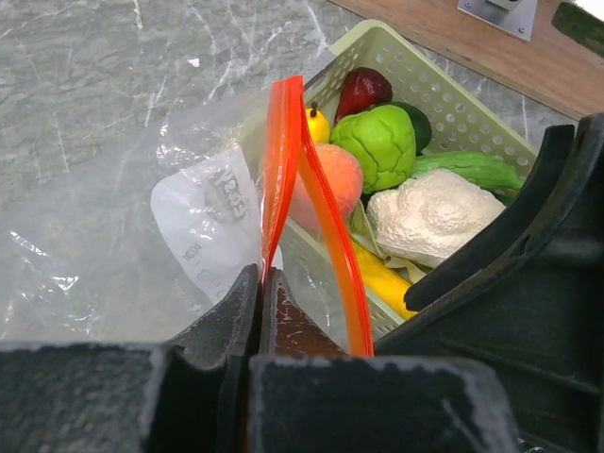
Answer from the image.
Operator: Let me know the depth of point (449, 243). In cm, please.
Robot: 28.1cm
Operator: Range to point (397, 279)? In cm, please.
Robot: 33.5cm
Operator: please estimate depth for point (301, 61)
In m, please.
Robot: 0.441m
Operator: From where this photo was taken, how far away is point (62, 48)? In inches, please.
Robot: 15.0in
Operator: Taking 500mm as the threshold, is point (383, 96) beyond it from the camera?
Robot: nope
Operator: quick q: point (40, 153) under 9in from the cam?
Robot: nope
